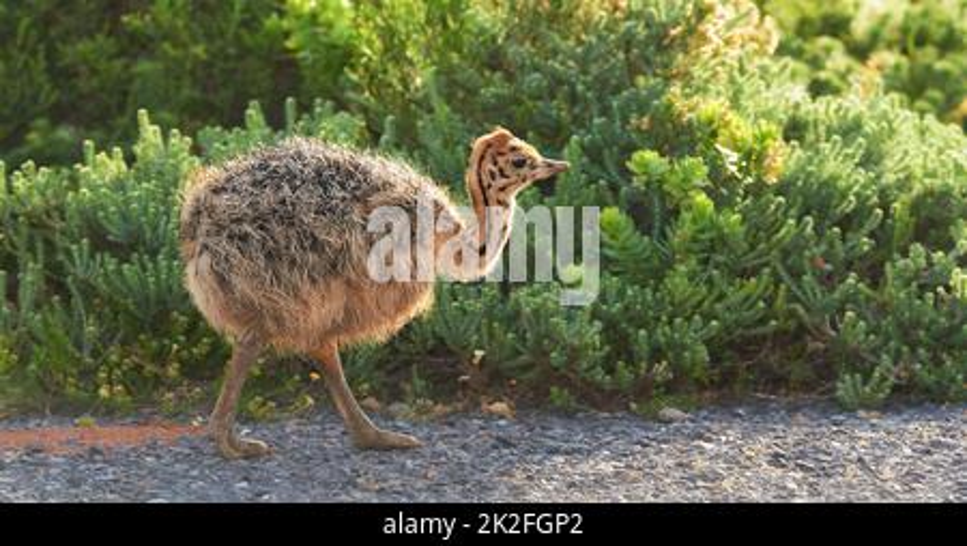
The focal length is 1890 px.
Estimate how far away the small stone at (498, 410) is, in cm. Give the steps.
Edge pixels: (481, 407), (515, 411)
Actual size ≈ 13.0 cm
Size in pixels = √((515 - 481)² + (411 - 407)²) = 34 px
Depth = focal length × actual size / size in pixels = 1890 × 13.0 / 34 = 722.6 cm
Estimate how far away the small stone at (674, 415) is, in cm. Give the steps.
Edge pixels: (657, 414), (688, 415)
Actual size ≈ 11.9 cm
Size in pixels = √((688 - 657)² + (415 - 414)²) = 31 px
Depth = focal length × actual size / size in pixels = 1890 × 11.9 / 31 = 725.5 cm
